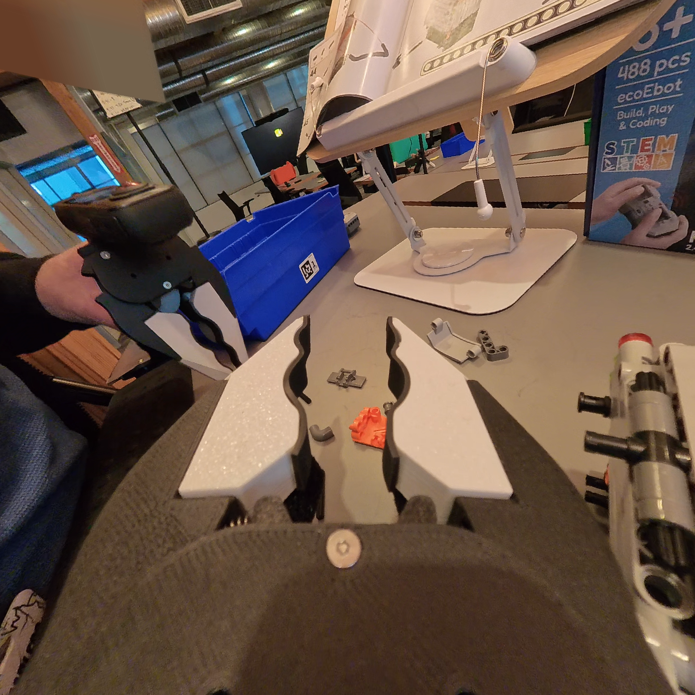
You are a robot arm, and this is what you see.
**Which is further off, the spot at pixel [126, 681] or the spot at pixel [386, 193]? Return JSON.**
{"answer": "spot at pixel [386, 193]"}

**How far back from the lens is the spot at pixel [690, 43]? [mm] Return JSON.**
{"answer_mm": 178}

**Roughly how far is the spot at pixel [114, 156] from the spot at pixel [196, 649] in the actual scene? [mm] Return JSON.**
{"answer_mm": 5338}

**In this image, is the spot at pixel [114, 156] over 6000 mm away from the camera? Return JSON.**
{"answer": false}

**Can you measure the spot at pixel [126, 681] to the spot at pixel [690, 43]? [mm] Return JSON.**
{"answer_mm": 359}

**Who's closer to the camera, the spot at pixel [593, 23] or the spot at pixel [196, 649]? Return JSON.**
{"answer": "spot at pixel [196, 649]"}

